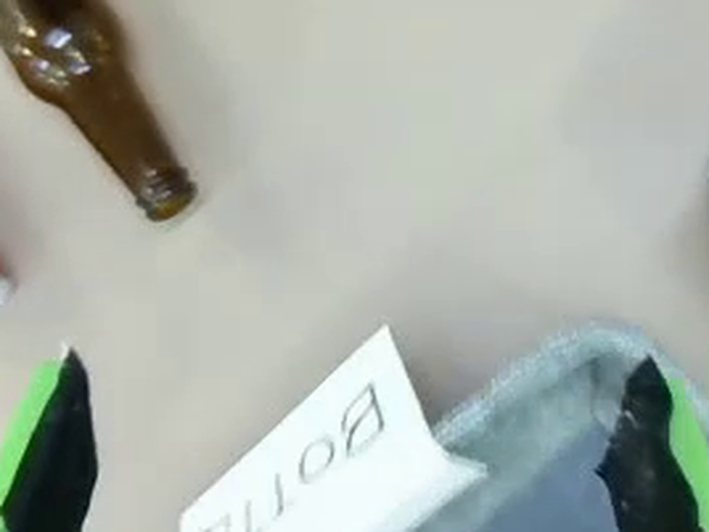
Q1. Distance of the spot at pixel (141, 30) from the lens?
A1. The spot at pixel (141, 30) sits about 44.1 centimetres away.

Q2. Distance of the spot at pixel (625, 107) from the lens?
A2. The spot at pixel (625, 107) sits about 39.0 centimetres away.

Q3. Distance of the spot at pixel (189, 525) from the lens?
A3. The spot at pixel (189, 525) sits about 40.9 centimetres away.

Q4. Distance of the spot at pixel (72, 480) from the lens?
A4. The spot at pixel (72, 480) sits about 12.9 centimetres away.

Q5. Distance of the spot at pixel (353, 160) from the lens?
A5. The spot at pixel (353, 160) sits about 41.6 centimetres away.

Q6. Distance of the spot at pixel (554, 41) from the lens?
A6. The spot at pixel (554, 41) sits about 39.6 centimetres away.

